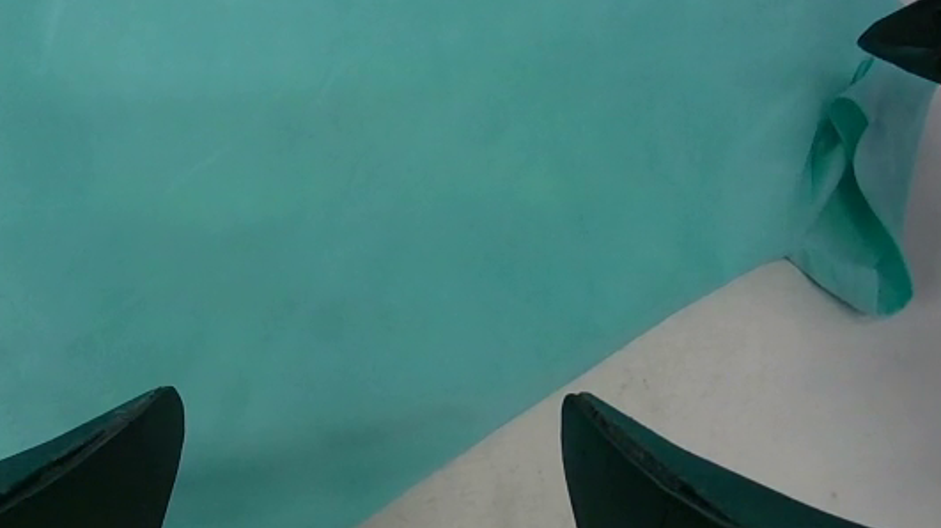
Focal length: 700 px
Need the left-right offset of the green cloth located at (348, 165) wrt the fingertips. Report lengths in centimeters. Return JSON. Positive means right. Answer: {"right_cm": -1.6}
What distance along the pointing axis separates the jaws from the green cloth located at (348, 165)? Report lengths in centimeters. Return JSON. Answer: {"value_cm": 14.1}
